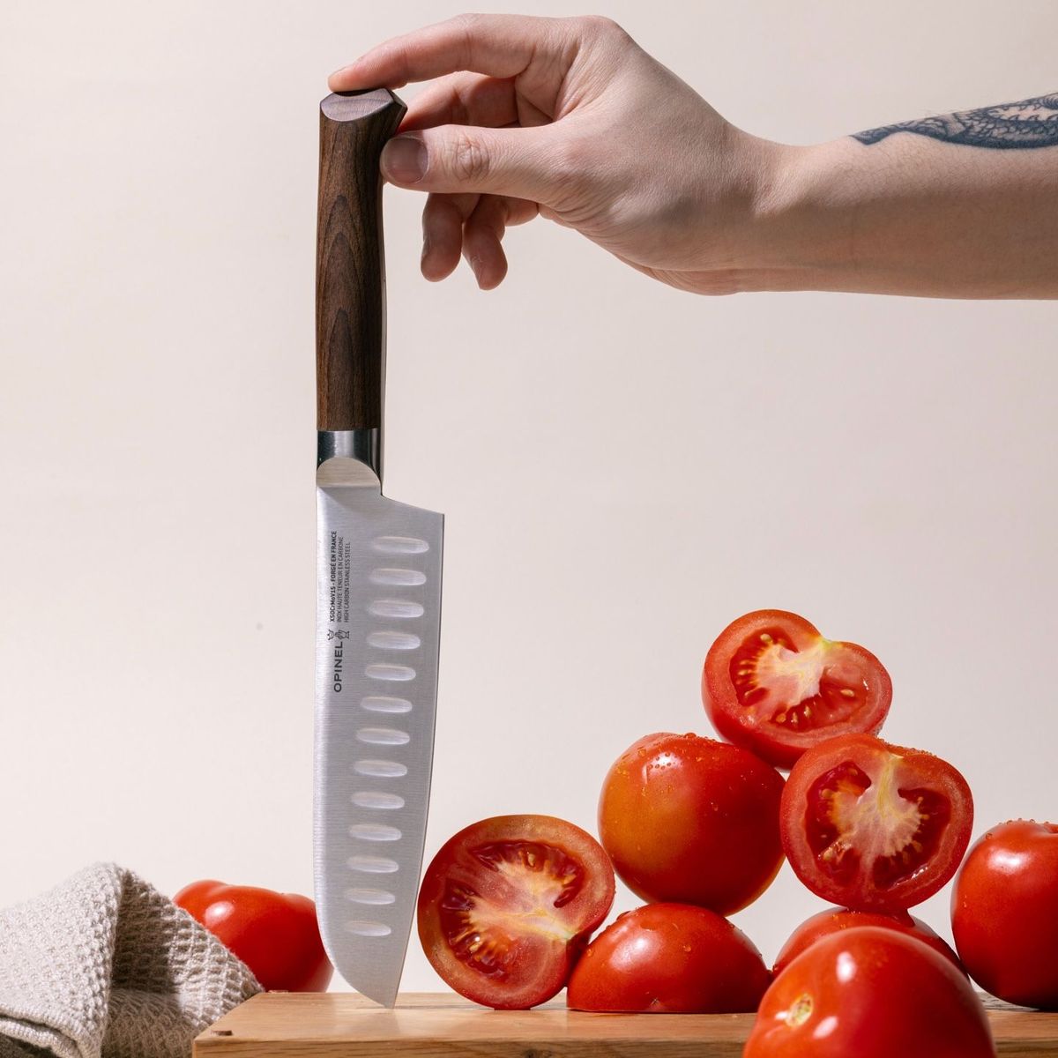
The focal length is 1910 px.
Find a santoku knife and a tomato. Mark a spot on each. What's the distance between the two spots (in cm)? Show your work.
Santoku knife: at (365, 584), depth: about 63.3 cm
Tomato: at (512, 906), depth: about 61.8 cm
Gap across the image: about 11.5 cm
Depth gap = 63.3 - 61.8 = 1.5 cm
Straight-line distance = sqrt(gap across the image^2 + depth gap^2) = sqrt(11.5^2 + 1.5^2) = 11.6 cm
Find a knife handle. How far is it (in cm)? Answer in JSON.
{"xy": [351, 259], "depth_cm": 64.3}
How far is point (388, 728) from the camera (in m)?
0.628
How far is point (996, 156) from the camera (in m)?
0.679
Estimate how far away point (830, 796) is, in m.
0.597
